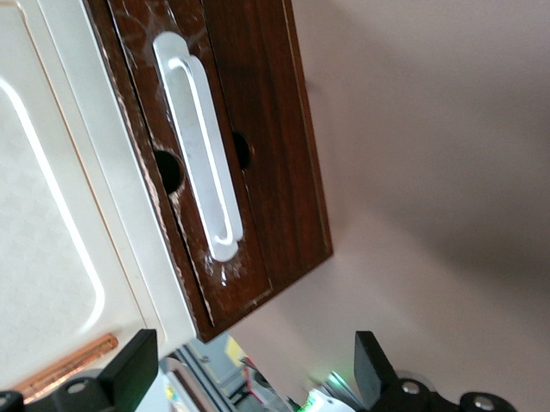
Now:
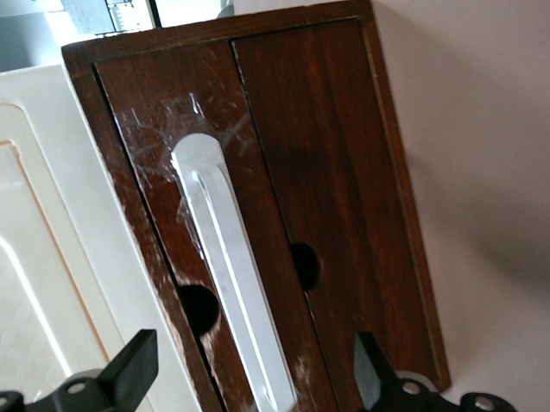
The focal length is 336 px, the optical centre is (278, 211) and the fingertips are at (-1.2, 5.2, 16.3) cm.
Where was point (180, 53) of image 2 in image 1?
out of view
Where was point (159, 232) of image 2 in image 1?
[142, 104]
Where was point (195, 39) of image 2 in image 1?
out of view
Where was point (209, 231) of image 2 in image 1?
[180, 109]
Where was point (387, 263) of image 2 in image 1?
[294, 157]
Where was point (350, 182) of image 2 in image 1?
[271, 94]
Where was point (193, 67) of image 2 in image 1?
out of view
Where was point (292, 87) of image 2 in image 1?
[234, 15]
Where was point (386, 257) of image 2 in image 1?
[294, 153]
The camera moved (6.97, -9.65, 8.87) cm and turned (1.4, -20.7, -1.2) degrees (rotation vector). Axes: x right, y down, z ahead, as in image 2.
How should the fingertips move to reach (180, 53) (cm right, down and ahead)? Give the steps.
In image 1: out of view, so can't triangulate
Depth ≈ 20.5 cm
Right of the camera = (x - centre x) * depth / focal length = (180 - 278) * 20.5 / 336 = -6.0 cm
Down from the camera = (y - centre y) * depth / focal length = (53 - 211) * 20.5 / 336 = -9.6 cm
Offset = (right, down, depth) - fingertips = (-6.0, -9.6, 20.5) - (-1.2, 5.2, 16.3) = (-4.8, -14.8, 4.2) cm
Between the fingers? no
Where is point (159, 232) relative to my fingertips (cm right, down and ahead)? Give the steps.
In image 1: (142, 104)
Lens distortion: small
With the camera's turn undone = (142, 104) rotated by (-1.4, 20.7, 1.2) degrees = (273, 119)
Disparity in x = 273 - 159 = 114 px
Pixels from centre = 273 - 278 = -5 px
Depth = (focal length * move right - pixels from centre * move ahead) / disparity = (336 * 6.97 - (-5) * 8.87) / 114 = (2341.92 - (-44.35)) / 114 = 2386.27 / 114 = 20.9 cm
Right of the camera = (x - centre x) * depth / focal length = (159 - 278) * 20.9 / 336 = -7.4 cm
Down from the camera = (y - centre y) * depth / focal length = (232 - 211) * 20.9 / 336 = 1.3 cm
Offset = (right, down, depth) - fingertips = (-7.4, 1.3, 20.9) - (-1.2, 5.2, 16.3) = (-6.2, -3.9, 4.6) cm
Between the fingers? no
